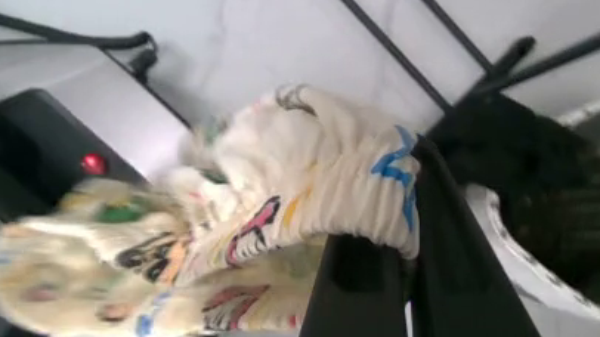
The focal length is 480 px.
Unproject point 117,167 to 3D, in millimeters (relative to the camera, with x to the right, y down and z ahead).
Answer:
(-243, -1, 670)

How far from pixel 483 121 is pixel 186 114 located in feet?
1.867

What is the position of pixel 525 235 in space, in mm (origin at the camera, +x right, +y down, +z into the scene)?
(495, 149, 1004)

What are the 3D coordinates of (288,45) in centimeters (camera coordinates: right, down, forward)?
(-2.1, -25.1, 97.6)

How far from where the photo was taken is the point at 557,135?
53.6cm

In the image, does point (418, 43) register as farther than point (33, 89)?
Yes

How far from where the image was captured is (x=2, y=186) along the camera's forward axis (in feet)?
1.627

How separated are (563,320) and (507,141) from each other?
2.316ft

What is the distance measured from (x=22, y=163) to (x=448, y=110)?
2.545ft

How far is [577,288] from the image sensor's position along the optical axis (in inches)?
32.32

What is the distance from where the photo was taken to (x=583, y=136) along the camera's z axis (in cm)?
87.4

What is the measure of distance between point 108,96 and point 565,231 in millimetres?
909

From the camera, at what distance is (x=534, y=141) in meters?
0.521

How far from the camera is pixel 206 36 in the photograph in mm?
952

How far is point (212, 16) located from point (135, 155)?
40.0cm

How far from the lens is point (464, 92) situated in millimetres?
1021

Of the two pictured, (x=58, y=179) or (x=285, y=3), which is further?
(x=285, y=3)

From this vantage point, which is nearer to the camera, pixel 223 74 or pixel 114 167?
pixel 114 167

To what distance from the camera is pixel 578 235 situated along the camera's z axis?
0.952 meters

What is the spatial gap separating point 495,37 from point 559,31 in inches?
6.92

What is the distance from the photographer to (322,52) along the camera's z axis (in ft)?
3.232
